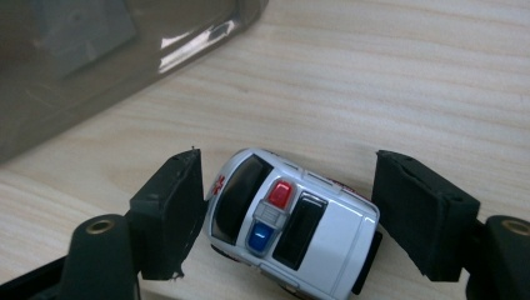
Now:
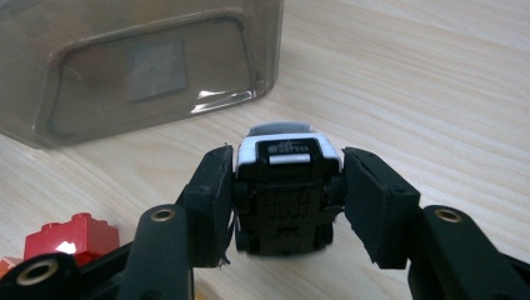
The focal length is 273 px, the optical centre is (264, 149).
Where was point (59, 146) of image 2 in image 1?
out of view
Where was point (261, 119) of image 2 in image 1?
[263, 55]
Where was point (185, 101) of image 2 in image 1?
[143, 58]
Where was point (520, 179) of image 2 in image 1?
out of view
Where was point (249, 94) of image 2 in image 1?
[233, 25]
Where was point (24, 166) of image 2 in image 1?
out of view
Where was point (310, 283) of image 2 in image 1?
[401, 275]
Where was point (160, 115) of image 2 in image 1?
[114, 88]
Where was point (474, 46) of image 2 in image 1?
out of view
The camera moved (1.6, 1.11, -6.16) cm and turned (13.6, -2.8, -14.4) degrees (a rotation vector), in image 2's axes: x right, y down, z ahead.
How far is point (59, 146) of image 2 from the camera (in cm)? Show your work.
Match in image 1: out of view, so can't triangulate
Depth: about 20.3 cm
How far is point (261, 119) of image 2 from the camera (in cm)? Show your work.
Match in image 1: (263, 55)
Lens distortion: small
Without the rotation = (263, 55) rotated by (-13.6, 2.8, 14.4) degrees = (290, 127)
Parallax in x = 290 - 261 = 29 px
Pixels from centre = 290 - 264 = 26 px
Depth = (focal length * move right - pixels from centre * move ahead) / parallax = (273 * 1.6 - 26 * (-6.16)) / 29 = (436.8 - (-160.16)) / 29 = 596.96 / 29 = 20.6 cm
